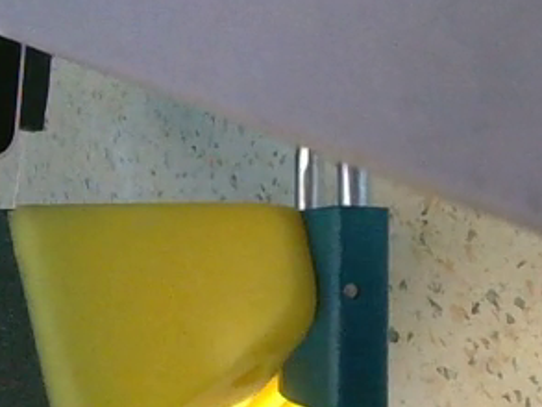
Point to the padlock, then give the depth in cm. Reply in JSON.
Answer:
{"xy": [344, 304], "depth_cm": 8.8}

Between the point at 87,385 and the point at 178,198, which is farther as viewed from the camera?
the point at 178,198

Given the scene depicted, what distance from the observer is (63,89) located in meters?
0.30

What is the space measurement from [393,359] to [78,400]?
85 millimetres

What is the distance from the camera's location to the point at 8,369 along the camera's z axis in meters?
0.09

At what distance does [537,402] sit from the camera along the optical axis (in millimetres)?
123

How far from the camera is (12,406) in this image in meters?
0.09

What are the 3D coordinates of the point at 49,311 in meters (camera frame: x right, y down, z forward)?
(-0.026, 0.013, 0.088)

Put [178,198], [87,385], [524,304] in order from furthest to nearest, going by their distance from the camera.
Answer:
[178,198] > [524,304] > [87,385]

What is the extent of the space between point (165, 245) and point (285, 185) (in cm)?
9.1

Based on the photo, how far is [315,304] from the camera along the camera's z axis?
0.09m

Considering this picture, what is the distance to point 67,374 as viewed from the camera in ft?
0.28

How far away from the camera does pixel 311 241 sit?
93 mm

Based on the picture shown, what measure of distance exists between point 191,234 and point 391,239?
68mm

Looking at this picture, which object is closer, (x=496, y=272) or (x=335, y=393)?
(x=335, y=393)

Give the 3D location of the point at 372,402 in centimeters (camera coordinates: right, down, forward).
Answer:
(1.3, 2.4, 8.8)

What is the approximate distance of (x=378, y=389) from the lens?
8.8 cm

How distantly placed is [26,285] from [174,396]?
0.074 ft
